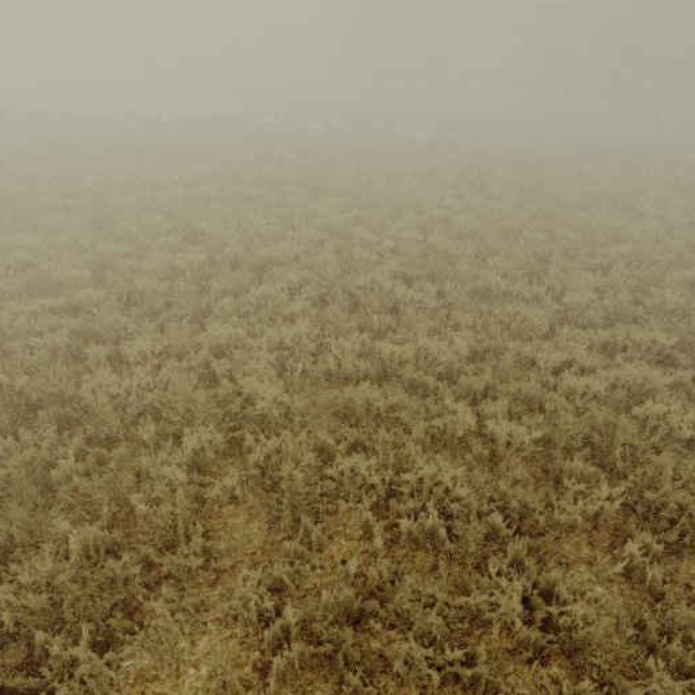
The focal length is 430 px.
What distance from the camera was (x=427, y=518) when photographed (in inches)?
164

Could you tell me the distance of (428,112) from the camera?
32.7 m

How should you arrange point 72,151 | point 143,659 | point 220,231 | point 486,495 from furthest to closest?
point 72,151 > point 220,231 > point 486,495 > point 143,659

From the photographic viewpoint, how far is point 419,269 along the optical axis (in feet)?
27.5

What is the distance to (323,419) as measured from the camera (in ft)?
17.7

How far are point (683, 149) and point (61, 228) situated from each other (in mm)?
27500

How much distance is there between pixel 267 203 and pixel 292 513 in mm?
9371

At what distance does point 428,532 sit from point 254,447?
74.7 inches

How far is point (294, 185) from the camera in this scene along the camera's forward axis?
13.8m

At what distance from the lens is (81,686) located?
9.45ft

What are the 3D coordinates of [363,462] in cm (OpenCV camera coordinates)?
(16, 114, 423)

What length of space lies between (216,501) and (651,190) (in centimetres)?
1639

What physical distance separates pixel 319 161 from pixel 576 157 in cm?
1230

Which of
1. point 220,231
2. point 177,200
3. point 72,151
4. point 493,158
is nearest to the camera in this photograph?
point 220,231

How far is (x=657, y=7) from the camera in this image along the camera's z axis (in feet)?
92.3

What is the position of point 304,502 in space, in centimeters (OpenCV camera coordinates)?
(-41, 148, 405)

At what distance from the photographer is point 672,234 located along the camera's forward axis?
1121 centimetres

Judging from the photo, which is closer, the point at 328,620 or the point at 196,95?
the point at 328,620

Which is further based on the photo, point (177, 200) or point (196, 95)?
point (196, 95)

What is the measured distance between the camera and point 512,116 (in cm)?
3363

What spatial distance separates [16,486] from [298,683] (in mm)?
3154
